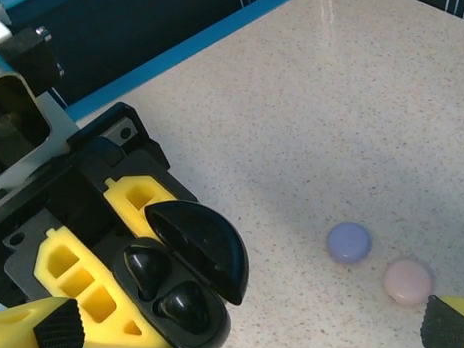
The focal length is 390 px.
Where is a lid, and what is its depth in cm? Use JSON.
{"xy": [191, 229], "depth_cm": 12.9}
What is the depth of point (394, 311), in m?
0.41
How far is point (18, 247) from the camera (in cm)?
14.8
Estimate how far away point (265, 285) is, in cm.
45.8
